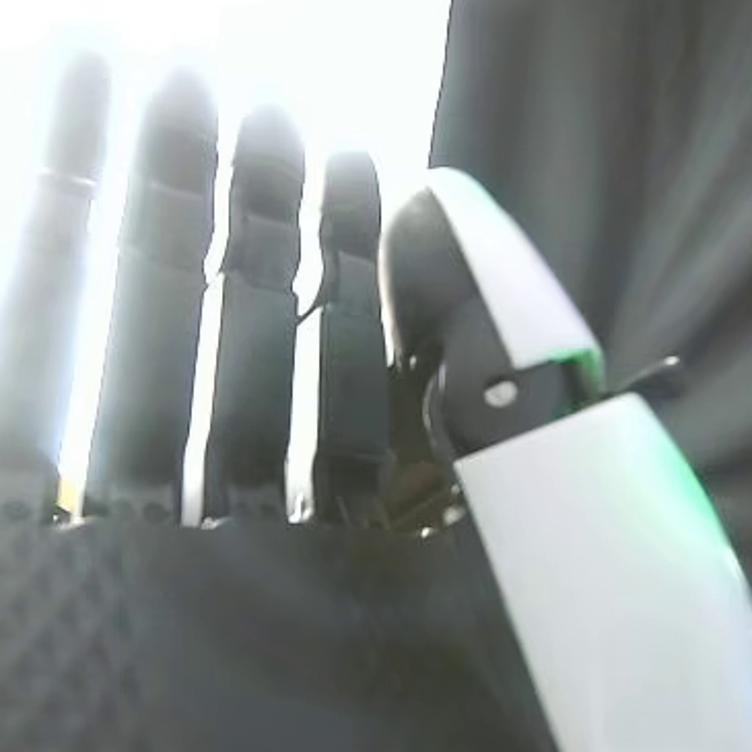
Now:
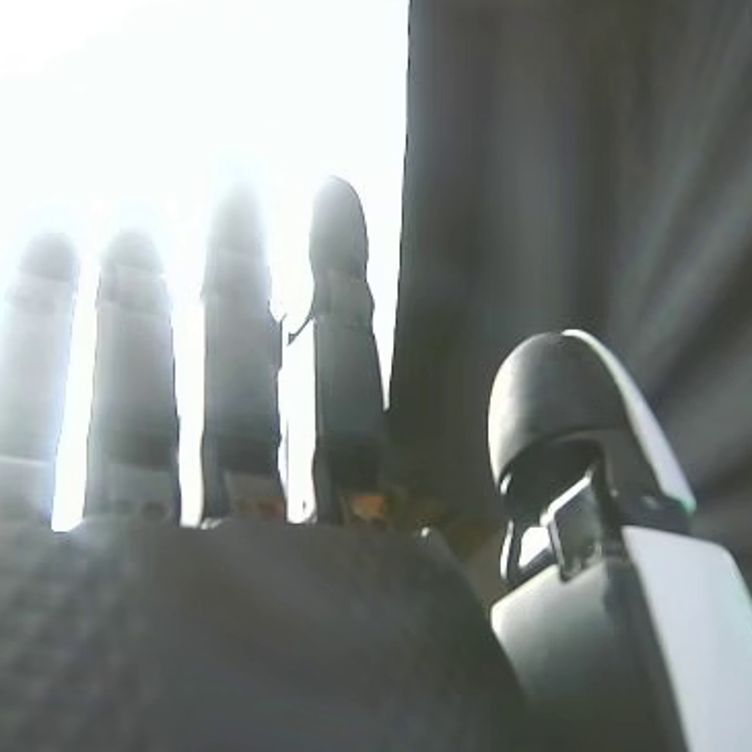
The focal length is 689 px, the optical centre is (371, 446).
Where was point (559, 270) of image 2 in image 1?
[582, 236]
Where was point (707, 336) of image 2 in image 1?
[724, 317]
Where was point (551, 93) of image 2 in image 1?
[595, 46]
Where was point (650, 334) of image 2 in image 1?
[666, 310]
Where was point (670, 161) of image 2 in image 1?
[709, 130]
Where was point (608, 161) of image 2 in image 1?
[646, 125]
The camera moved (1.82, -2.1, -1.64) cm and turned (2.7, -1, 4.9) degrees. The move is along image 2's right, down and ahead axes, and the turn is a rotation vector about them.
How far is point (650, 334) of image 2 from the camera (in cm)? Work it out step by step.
Match in image 1: (666, 310)
Lens distortion: small
With the camera's turn undone = (666, 310) rotated by (-2.7, 1, -4.9) degrees = (666, 317)
Disparity in y = 317 − 334 = -17 px
Pixels from centre = 317 − 446 = -129 px
Depth = (focal length × move down − pixels from centre × move ahead) / disparity = (689 × (-2.1) − (-129) × (-1.64)) / (-17) = (-1446.9 − 211.56) / (-17) = -1658.46 / (-17) = 97.6 cm
